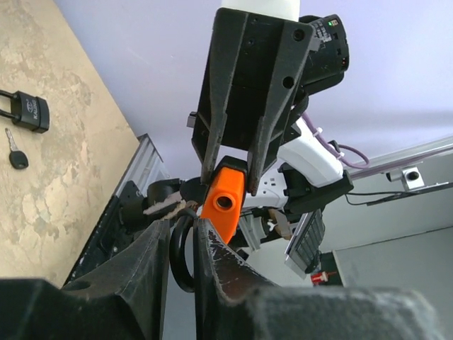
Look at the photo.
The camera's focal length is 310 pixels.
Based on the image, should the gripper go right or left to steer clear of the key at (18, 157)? Right.
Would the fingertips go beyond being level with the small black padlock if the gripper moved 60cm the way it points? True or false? True.
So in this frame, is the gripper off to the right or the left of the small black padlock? Right.
